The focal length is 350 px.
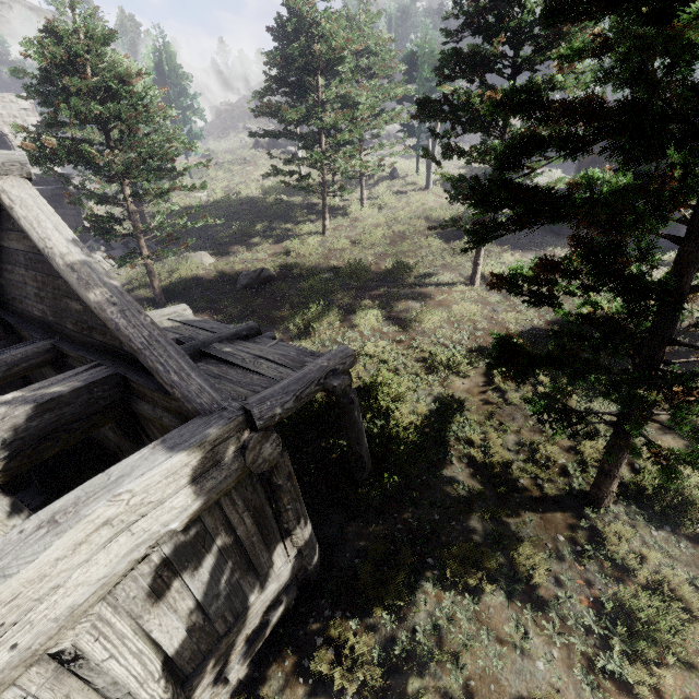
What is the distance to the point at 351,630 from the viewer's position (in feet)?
18.6

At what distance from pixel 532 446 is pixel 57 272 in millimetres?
9929

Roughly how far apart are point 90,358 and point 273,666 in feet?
18.0

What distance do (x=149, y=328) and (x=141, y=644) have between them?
3388 millimetres

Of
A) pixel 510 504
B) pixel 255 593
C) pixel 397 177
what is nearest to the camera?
pixel 255 593

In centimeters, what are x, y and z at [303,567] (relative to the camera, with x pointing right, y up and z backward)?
(-78, -368, -591)

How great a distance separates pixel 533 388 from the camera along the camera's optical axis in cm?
1002

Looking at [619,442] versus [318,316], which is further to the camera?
[318,316]

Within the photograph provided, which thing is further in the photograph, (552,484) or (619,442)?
(552,484)

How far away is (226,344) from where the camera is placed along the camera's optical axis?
244 inches

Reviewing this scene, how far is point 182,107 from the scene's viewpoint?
33.6 metres

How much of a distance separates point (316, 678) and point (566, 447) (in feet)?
22.8

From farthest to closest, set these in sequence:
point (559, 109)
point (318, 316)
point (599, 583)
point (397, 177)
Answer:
1. point (397, 177)
2. point (318, 316)
3. point (599, 583)
4. point (559, 109)

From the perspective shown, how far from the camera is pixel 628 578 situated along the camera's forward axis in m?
6.07

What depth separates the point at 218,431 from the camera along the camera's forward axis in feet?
12.5

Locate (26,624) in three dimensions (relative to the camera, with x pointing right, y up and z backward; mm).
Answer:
(-2397, -2040, -2596)

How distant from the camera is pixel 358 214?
2411 centimetres

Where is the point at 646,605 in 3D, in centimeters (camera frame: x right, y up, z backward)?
(467, -404, -551)

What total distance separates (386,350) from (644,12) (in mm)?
8760

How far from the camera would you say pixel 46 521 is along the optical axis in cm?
281

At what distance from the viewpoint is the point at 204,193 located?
103 feet

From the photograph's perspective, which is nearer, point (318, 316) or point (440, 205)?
point (318, 316)

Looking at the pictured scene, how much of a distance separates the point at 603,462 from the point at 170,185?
13831mm
